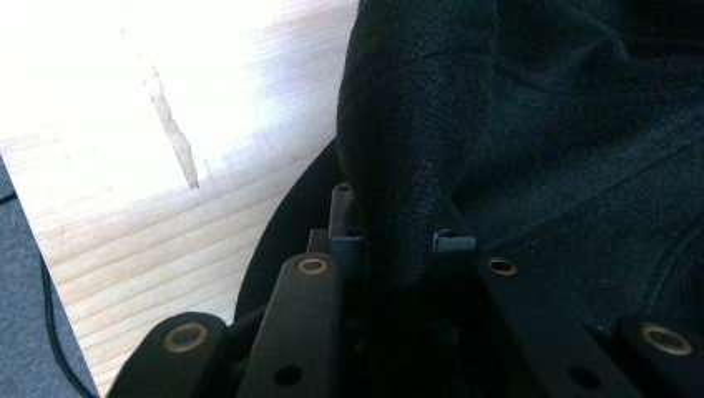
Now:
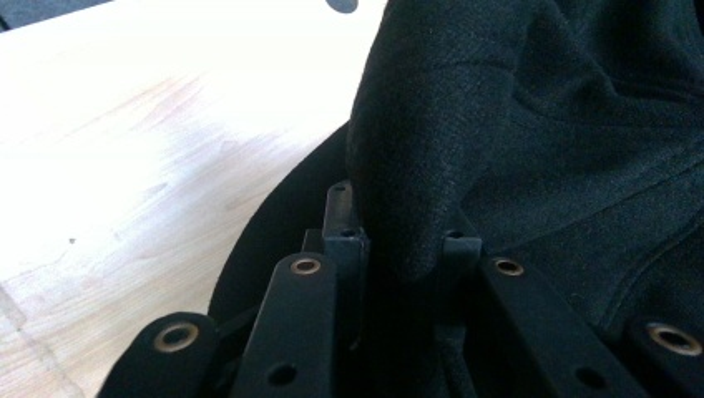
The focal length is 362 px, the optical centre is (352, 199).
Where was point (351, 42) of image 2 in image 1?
out of view
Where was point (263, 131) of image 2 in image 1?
out of view
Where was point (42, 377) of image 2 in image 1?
[142, 109]
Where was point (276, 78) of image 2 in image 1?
out of view
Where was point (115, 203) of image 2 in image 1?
out of view
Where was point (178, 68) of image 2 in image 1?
out of view
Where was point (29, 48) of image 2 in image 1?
out of view
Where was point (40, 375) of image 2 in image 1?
[140, 106]
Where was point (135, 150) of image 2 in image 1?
out of view
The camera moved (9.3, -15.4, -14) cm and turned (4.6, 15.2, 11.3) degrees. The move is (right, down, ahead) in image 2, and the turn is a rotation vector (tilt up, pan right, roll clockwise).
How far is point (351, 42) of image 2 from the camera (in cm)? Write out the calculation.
Same point in image 1: out of view, so can't triangulate
Depth ≈ 47.1 cm
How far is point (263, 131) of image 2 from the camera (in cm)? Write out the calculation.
Same point in image 1: out of view, so can't triangulate
Depth ≈ 40.5 cm
